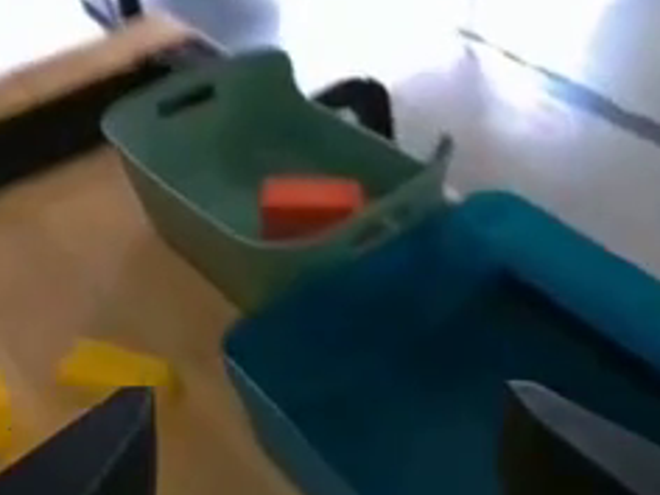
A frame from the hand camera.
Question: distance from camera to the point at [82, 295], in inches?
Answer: approximately 22.5 inches

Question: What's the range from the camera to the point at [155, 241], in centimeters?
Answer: approximately 61.2 centimeters

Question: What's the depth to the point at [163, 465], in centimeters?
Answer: approximately 46.1 centimeters

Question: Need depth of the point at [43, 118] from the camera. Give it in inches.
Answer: approximately 28.8 inches

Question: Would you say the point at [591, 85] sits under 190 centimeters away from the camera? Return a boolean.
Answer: false

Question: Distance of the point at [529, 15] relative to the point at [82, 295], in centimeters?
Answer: approximately 243.2 centimeters

